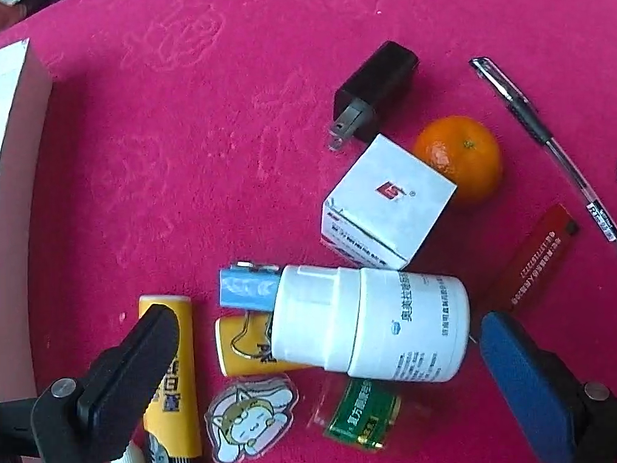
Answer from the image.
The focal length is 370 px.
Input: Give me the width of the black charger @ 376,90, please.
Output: 23 millimetres
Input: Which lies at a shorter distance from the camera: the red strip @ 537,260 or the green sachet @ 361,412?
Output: the green sachet
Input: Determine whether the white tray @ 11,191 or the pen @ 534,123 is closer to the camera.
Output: the white tray
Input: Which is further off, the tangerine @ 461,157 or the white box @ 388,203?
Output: the tangerine
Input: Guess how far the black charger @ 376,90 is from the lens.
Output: 153 millimetres
